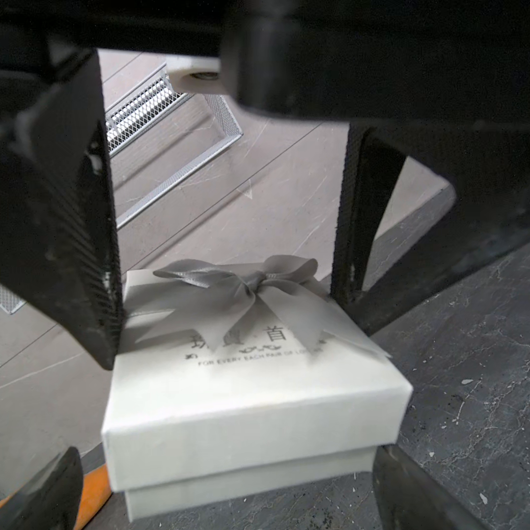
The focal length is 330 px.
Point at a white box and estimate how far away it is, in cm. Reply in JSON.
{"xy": [247, 408], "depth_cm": 7.7}
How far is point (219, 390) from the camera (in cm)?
8.0
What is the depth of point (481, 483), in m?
0.250
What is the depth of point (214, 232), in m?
0.637
